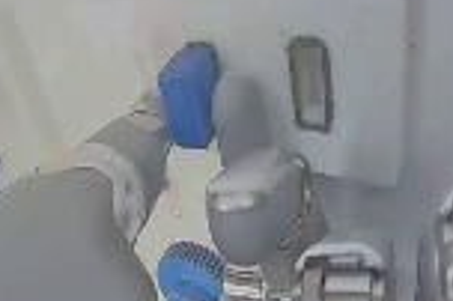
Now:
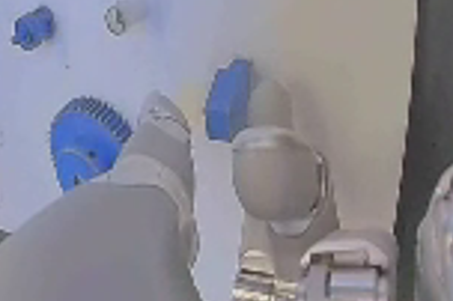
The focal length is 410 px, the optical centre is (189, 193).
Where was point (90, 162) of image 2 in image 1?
out of view
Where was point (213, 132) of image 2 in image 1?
out of view
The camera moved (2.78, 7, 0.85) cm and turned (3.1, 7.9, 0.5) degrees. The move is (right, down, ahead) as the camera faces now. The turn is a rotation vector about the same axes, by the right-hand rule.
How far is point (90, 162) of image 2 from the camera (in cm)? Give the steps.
Same point in image 1: out of view, so can't triangulate
Depth by eye ≈ 19.4 cm
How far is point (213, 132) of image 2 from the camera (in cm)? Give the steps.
Same point in image 1: out of view, so can't triangulate
Depth by eye ≈ 14.2 cm
